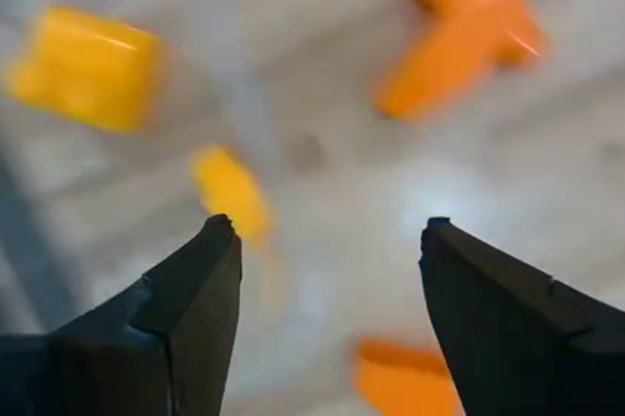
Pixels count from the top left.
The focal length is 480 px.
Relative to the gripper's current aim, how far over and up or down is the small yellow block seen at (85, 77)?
left: 5.0 inches, up: 0.1 inches
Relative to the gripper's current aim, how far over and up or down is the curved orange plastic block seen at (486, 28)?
right: 3.9 inches, up: 1.2 inches
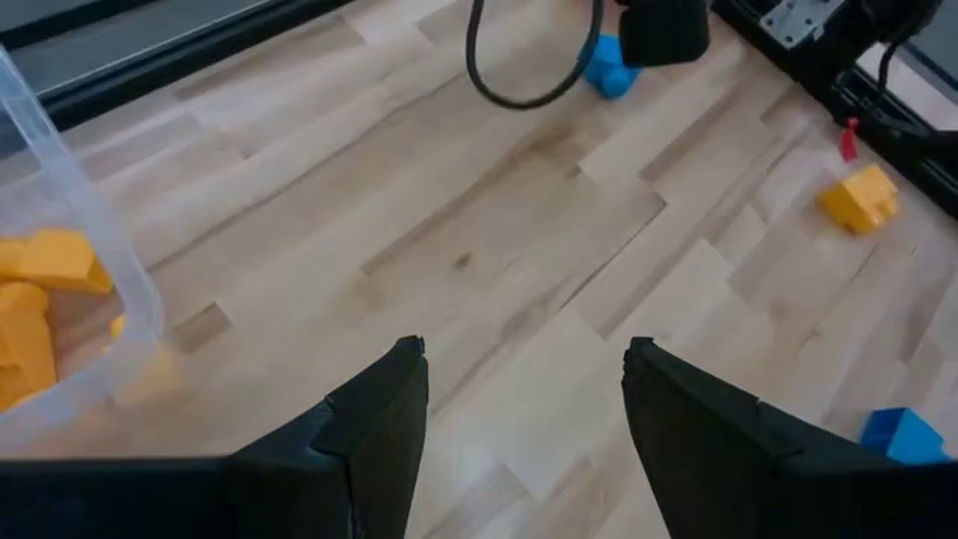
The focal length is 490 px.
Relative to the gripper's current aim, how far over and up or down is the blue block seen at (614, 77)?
right: 4.7 inches, up: 3.0 inches
